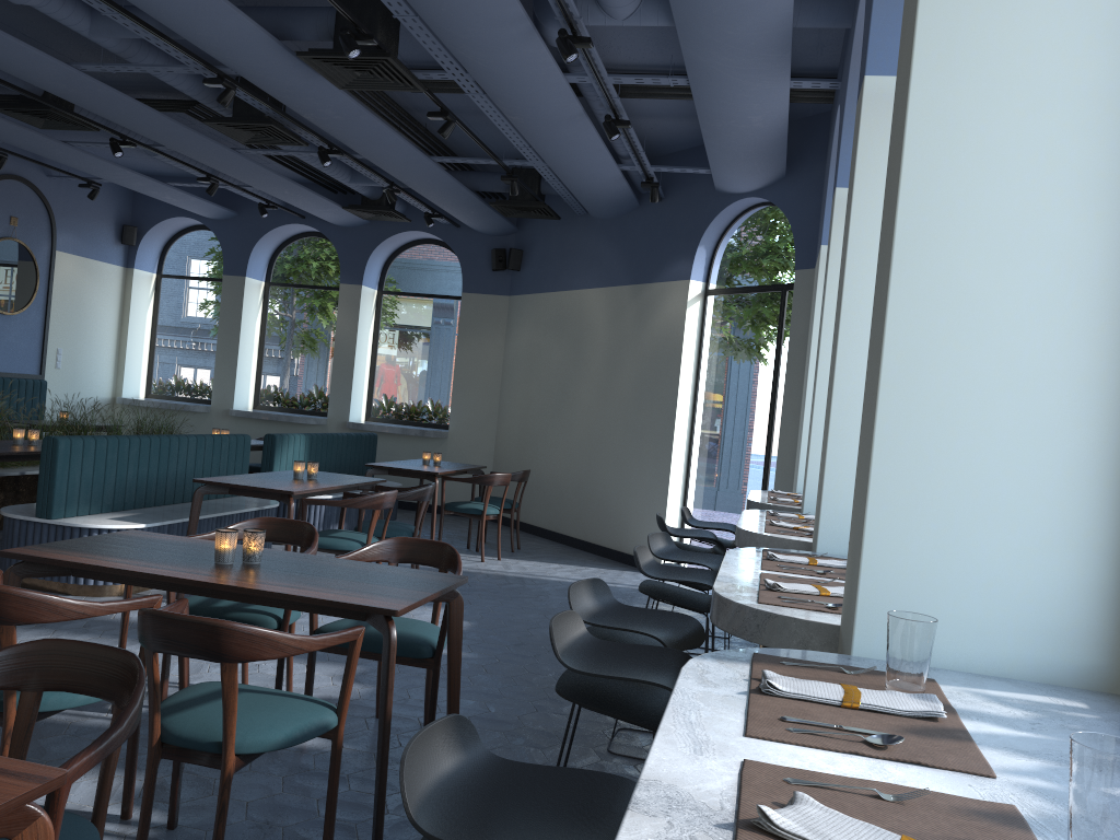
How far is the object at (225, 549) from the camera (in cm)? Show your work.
Edges: (227, 528), (225, 565)
Physical span ≈ 13.3 cm
Apparent span = √((227 − 225)² + (565 − 528)²) = 37 px
Focal length ≈ 970 px
Depth = focal length × physical span ÷ apparent span = 970 × 13.3 ÷ 37 = 348.7 cm
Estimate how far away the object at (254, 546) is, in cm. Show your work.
Edges: (255, 528), (251, 565)
Physical span ≈ 13.3 cm
Apparent span = √((255 − 251)² + (565 − 528)²) = 37 px
Depth = focal length × physical span ÷ apparent span = 970 × 13.3 ÷ 37 = 348.7 cm
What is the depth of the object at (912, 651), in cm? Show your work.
Edges: (912, 611), (901, 691)
Physical span ≈ 13.4 cm
Apparent span = √((912 − 901)² + (691 − 611)²) = 81 px
Depth = focal length × physical span ÷ apparent span = 970 × 13.4 ÷ 81 = 160.5 cm
